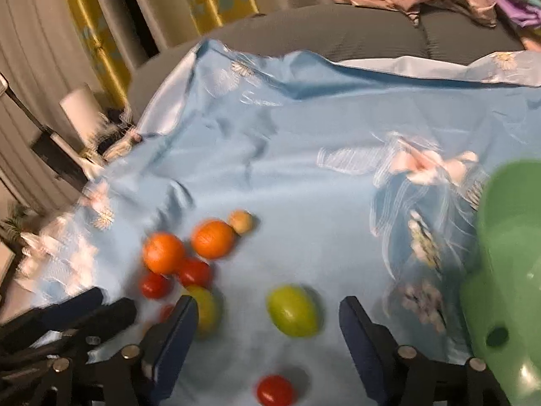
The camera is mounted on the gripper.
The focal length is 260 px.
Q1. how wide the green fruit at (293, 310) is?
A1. Approximately 3 centimetres.

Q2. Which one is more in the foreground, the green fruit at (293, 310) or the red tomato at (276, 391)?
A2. The red tomato is nearer.

